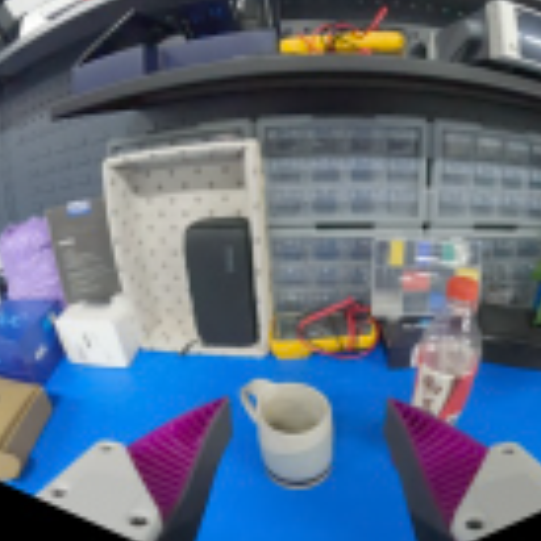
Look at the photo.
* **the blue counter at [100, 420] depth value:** 44 centimeters
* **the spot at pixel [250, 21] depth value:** 48 centimeters
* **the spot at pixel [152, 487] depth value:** 8 centimeters
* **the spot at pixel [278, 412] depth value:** 36 centimeters
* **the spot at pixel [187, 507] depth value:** 8 centimeters
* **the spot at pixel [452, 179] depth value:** 50 centimeters
